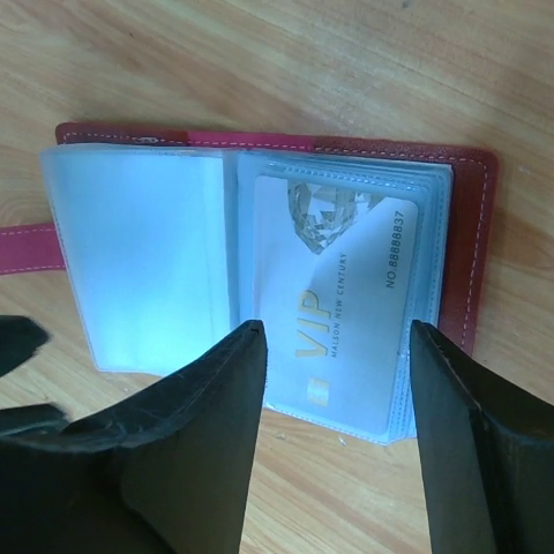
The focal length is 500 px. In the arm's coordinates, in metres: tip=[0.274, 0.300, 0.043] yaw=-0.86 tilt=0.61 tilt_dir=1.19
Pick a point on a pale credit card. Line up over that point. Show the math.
Pale credit card: at (332, 231)
Where the gripper would land: (333, 314)
Error right in the picture ≈ 0.001 m
Error up in the picture ≈ 0.028 m
Picture right, in the arm's axes = (cos(yaw), sin(yaw)) = (cos(-0.86), sin(-0.86)) = (0.652, -0.758)
Picture up, in the arm's axes = (-sin(yaw), cos(yaw)) = (0.758, 0.652)
Move = error right × picture right + error up × picture up = 0.001 × (0.652, -0.758) + 0.028 × (0.758, 0.652) = (0.022, 0.017) m
Goal = tip + move = (0.274, 0.300) + (0.022, 0.017) = (0.296, 0.317) m
Length of the move = √(0.022² + 0.017²) = 0.028 m
Lined up before the move (within 0.02 m)? 0.028 ≥ 0.02, so no
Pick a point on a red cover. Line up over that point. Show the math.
Red cover: at (16, 248)
Where the gripper would land: (333, 314)
Error right in the picture ≈ -0.136 m
Error up in the picture ≈ 0.012 m
Picture right, in the arm's axes = (cos(yaw), sin(yaw)) = (cos(-0.86), sin(-0.86)) = (0.652, -0.758)
Picture up, in the arm's axes = (-sin(yaw), cos(yaw)) = (0.758, 0.652)
Move = error right × picture right + error up × picture up = -0.136 × (0.652, -0.758) + 0.012 × (0.758, 0.652) = (-0.080, 0.111) m
Goal = tip + move = (0.274, 0.300) + (-0.080, 0.111) = (0.194, 0.411) m
Length of the move = √((-0.080)² + 0.111²) = 0.137 m
Lined up before the move (within 0.02 m)? 0.137 ≥ 0.02, so no
